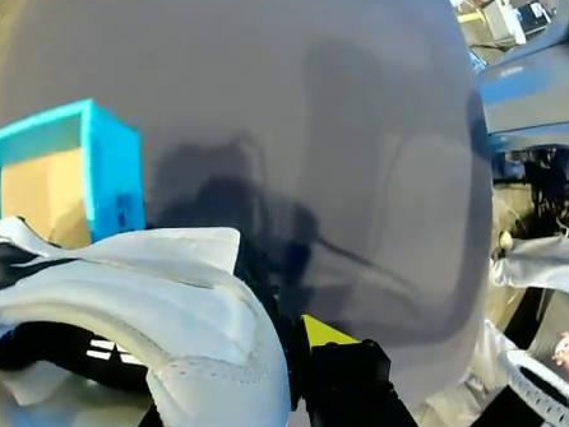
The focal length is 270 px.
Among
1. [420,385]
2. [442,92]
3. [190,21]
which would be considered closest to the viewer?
[190,21]

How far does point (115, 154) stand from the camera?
9.34 inches

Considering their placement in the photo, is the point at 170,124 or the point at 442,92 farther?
the point at 442,92

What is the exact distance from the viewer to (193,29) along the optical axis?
1.031 feet

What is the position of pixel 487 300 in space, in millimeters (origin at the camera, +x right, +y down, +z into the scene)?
(1509, 638, 1502)

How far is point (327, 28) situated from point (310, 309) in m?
0.44

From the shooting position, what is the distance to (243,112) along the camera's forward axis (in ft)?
1.12

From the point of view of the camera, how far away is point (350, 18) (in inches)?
14.19

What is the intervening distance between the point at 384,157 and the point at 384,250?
14.4 cm

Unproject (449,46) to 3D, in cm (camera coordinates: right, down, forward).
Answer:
(34.9, -35.0, 40.7)

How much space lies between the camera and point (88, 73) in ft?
0.94

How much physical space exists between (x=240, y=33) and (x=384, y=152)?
28.2 centimetres

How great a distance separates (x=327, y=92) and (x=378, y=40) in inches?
6.16

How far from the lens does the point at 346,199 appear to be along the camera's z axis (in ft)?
1.24

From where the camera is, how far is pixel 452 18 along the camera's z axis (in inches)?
16.02

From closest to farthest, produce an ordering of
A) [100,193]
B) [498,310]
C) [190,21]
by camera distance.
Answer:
1. [100,193]
2. [190,21]
3. [498,310]

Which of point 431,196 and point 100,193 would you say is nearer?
point 100,193

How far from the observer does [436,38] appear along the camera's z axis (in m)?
0.40

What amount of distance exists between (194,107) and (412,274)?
1.399ft

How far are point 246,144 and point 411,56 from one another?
1.120 feet

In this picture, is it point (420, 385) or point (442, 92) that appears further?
point (420, 385)

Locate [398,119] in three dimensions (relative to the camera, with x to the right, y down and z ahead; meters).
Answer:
(0.184, -0.152, 0.388)

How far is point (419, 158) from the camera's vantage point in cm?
40.1
